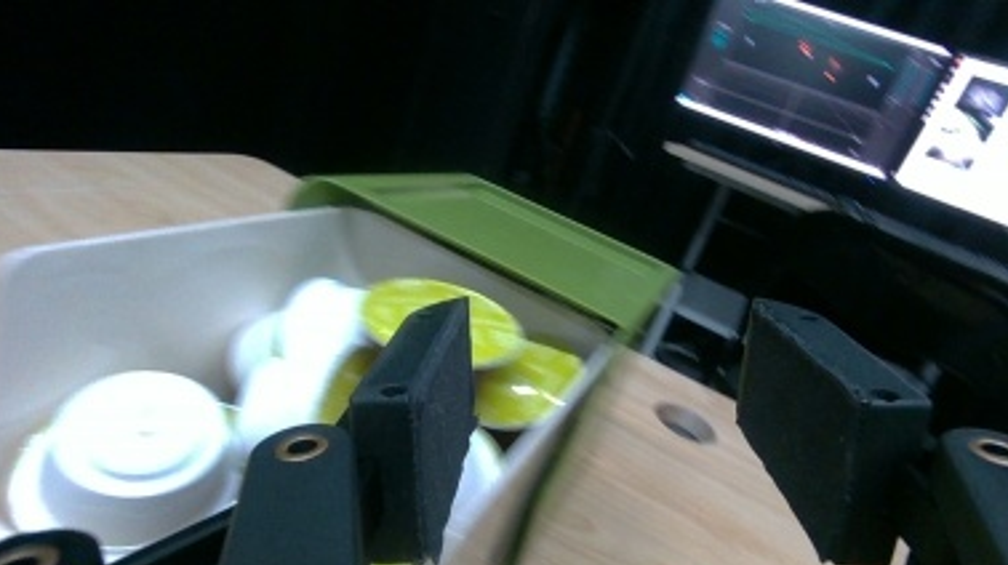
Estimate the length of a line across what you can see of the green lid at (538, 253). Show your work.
True span ≈ 14.4 cm
Edges: (345, 176), (659, 302)
Span in pixels = √((659 − 345)² + (302 − 176)²) = 338 px
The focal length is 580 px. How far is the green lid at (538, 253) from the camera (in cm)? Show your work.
Distance = focal length × true span / span in pixels = 580 × 14.4 / 338 = 24.7 cm
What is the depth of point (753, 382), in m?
0.097
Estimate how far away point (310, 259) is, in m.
0.241
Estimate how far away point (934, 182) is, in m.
1.612
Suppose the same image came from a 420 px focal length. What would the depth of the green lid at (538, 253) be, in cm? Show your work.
Distance = focal length × true span / span in pixels = 420 × 14.4 / 338 = 17.9 cm
